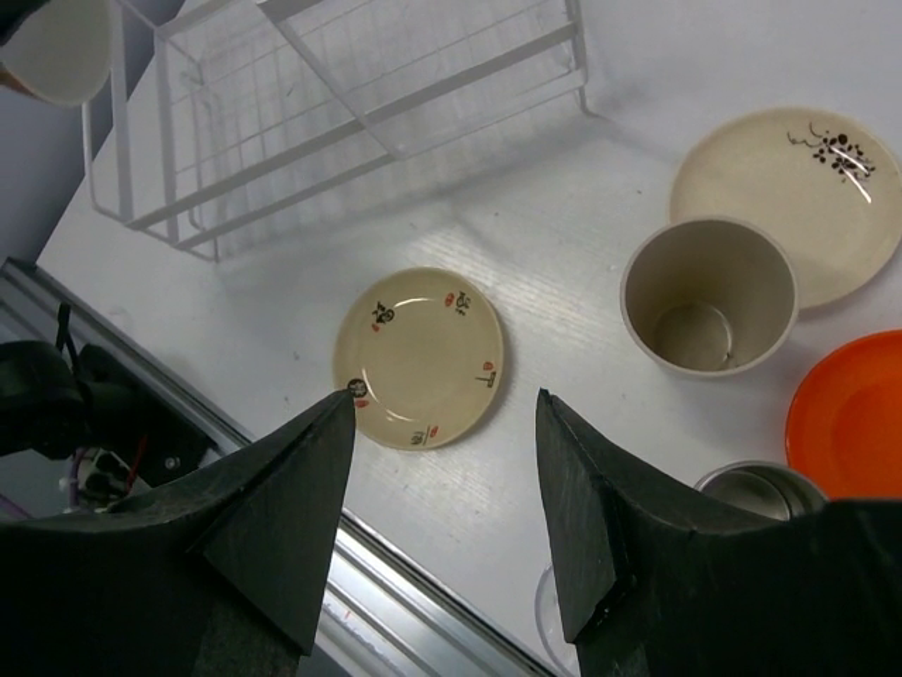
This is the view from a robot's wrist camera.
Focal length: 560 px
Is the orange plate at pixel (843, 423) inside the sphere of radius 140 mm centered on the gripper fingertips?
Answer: Nope.
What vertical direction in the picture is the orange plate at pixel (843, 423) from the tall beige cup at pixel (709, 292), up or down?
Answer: down
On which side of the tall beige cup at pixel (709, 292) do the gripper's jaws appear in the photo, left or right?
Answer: left
